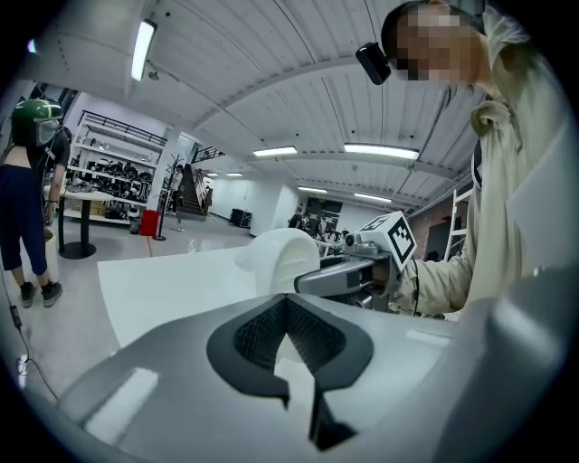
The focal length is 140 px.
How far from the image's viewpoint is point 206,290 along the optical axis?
1.155ft

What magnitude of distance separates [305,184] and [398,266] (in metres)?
4.930

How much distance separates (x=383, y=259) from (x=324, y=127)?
9.420ft

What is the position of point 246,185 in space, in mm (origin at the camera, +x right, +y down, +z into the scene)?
(-1635, -1737, 5043)

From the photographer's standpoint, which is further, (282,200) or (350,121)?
(282,200)

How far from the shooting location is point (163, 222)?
9.001ft

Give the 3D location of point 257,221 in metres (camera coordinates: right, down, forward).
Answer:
(-1.150, -0.343, 4.940)

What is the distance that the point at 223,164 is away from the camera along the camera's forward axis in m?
4.851

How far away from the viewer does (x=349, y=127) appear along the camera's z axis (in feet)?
6.413

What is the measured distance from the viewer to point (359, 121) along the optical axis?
5.677ft

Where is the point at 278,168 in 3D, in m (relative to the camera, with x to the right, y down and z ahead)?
(-0.359, -2.133, 4.458)

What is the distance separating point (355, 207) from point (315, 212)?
145.3 centimetres

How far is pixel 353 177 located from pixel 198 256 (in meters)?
4.359

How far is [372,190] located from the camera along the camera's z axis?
395.2 cm

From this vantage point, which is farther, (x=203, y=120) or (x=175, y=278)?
(x=203, y=120)

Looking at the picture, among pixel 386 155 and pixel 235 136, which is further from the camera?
pixel 235 136

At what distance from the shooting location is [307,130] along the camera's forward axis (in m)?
2.416

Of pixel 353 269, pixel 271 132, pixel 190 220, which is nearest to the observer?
pixel 353 269

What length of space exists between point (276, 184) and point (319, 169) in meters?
1.626

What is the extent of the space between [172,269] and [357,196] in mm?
4972

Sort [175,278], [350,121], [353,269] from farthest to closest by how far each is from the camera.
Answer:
[350,121] > [175,278] > [353,269]

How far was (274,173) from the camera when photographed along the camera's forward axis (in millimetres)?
4748

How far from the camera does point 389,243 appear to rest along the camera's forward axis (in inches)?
6.05
